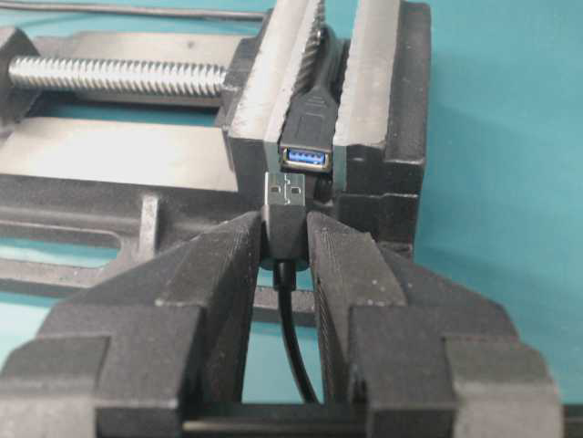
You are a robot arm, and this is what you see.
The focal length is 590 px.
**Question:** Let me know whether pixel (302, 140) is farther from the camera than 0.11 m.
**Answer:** yes

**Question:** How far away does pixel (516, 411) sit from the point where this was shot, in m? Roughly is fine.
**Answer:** I'd say 0.07 m.

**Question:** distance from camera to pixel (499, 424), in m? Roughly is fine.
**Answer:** It's about 0.07 m away.

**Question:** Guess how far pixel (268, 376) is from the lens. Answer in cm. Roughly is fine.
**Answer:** Close to 20 cm.

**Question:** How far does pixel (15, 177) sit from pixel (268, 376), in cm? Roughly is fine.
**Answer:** Estimated: 13 cm.

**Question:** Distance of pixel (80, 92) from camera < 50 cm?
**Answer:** yes

